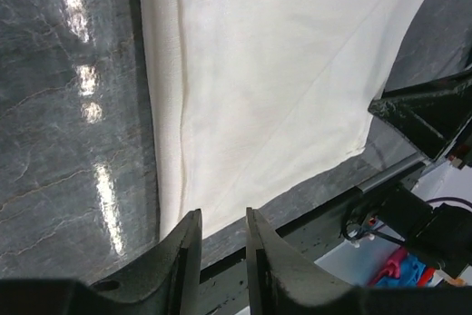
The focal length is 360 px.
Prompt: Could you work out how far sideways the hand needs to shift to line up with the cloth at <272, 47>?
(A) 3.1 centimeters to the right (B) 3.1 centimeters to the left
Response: A

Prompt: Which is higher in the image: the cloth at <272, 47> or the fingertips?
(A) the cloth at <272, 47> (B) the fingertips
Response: A

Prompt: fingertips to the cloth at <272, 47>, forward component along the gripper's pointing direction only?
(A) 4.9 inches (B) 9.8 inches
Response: A

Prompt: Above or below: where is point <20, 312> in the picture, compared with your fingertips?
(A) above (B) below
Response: B

